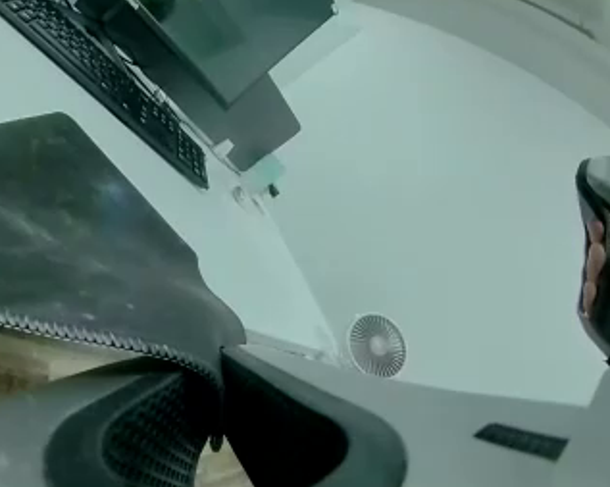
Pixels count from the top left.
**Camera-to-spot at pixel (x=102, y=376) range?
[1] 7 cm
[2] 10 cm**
1

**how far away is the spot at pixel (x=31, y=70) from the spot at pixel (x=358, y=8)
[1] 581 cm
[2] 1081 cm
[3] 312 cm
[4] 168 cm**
3

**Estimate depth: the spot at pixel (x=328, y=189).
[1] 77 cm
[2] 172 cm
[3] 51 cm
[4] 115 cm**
2

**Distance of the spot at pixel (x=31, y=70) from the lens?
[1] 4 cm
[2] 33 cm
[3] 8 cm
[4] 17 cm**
4

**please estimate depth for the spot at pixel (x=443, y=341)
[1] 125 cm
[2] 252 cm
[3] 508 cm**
1

